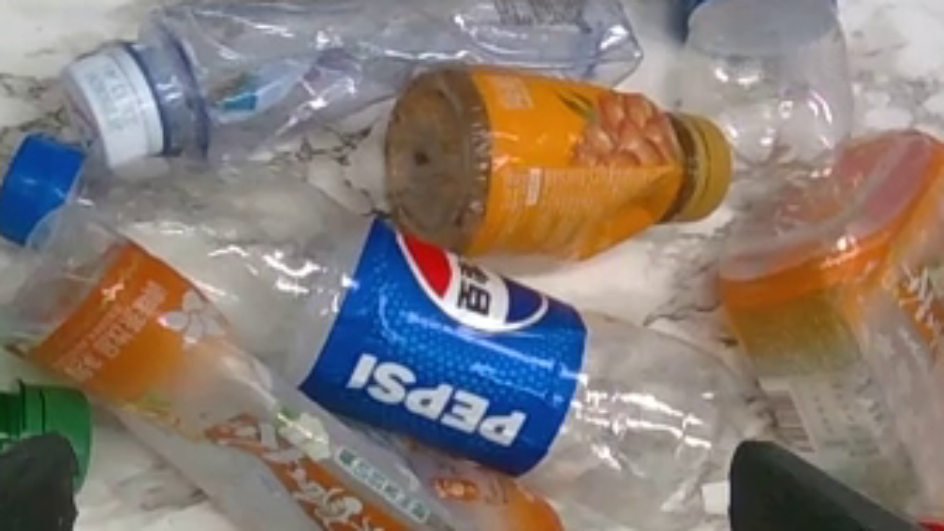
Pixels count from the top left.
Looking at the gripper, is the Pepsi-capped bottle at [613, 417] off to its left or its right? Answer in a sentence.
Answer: To bring the tool in line with the Pepsi-capped bottle at [613, 417], nudge it right.
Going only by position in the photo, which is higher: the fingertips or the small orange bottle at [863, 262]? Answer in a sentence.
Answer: In the photo, the small orange bottle at [863, 262] appears higher than the fingertips.
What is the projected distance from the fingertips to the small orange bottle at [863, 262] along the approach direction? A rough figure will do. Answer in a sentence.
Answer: Counting only the direction the gripper points, the small orange bottle at [863, 262] is ahead of the jaw tips by 178 millimetres.
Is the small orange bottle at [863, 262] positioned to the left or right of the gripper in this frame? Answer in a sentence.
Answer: In this image, the small orange bottle at [863, 262] sits on the gripper's right.
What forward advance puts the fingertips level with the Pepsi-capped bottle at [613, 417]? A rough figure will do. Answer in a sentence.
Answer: The remaining forward travel before the fingers are even with the Pepsi-capped bottle at [613, 417] is 112 millimetres.
